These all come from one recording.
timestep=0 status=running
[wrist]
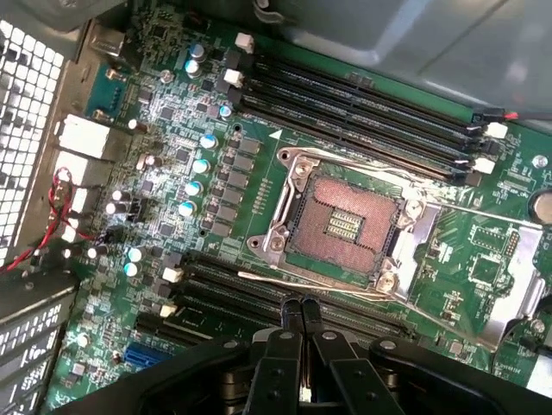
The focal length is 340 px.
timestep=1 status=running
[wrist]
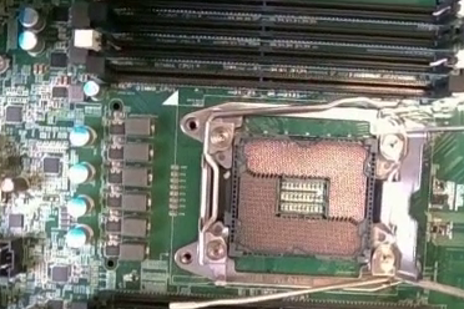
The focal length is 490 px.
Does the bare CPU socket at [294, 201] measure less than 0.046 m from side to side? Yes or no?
no

